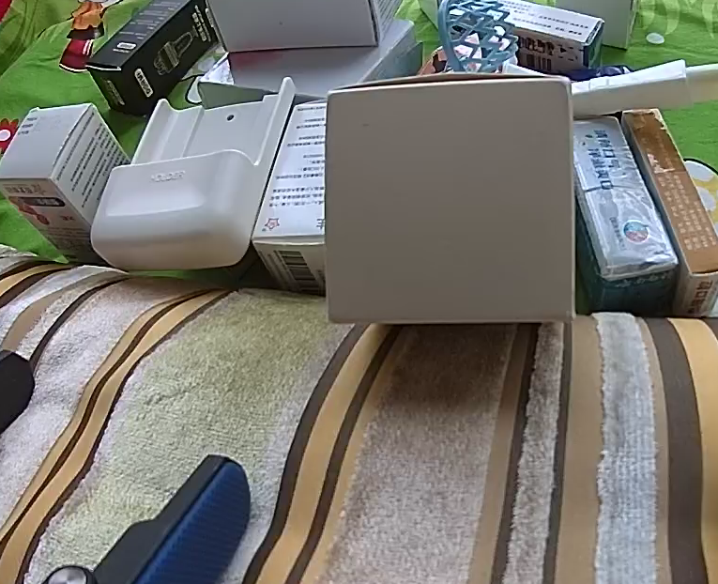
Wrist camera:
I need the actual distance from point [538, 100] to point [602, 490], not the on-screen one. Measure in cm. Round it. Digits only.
8
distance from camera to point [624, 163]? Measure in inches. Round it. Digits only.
7
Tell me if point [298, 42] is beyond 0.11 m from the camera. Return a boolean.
true
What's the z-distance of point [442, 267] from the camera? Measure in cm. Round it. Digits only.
11
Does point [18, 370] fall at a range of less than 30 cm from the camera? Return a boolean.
true
